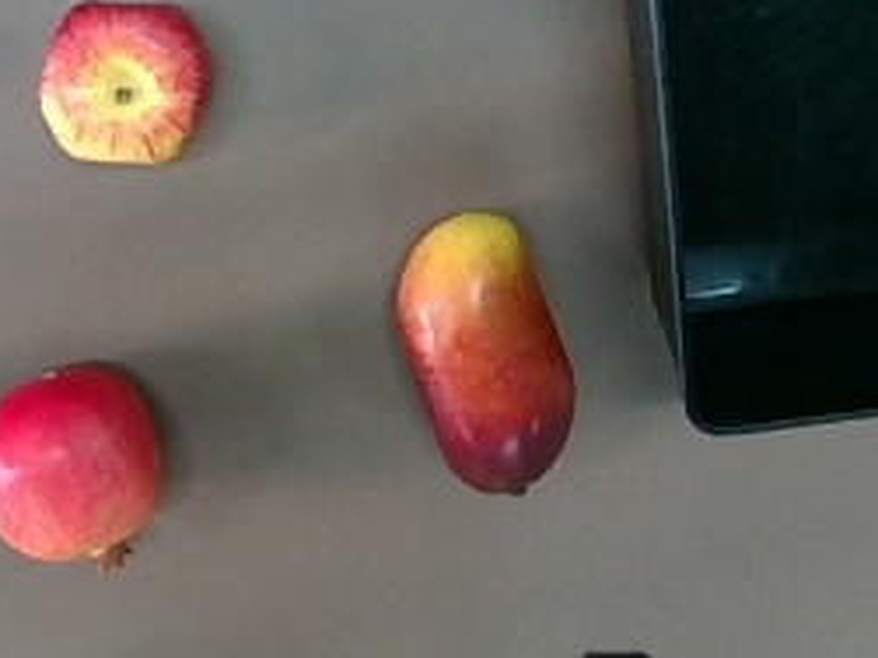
The apple @ (131,64) — depth?
(1) 51.0 cm
(2) 82.3 cm
(3) 132.8 cm
(4) 214.2 cm
1
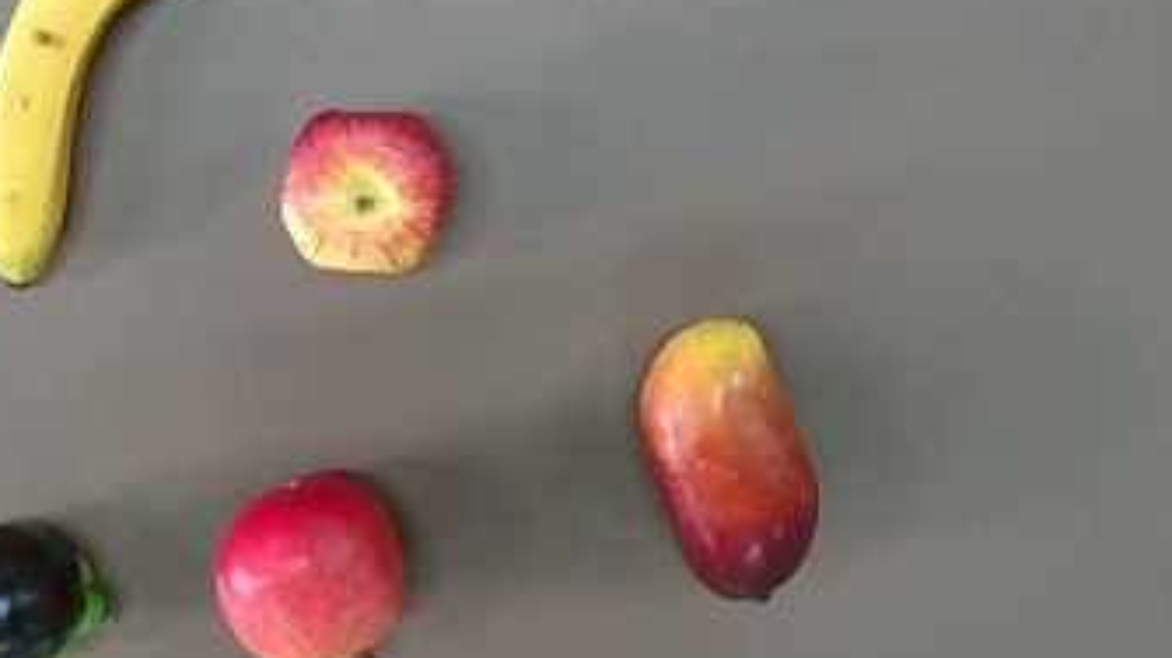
The apple @ (369,173) — depth?
(1) 206.0 cm
(2) 102.6 cm
(3) 51.1 cm
3
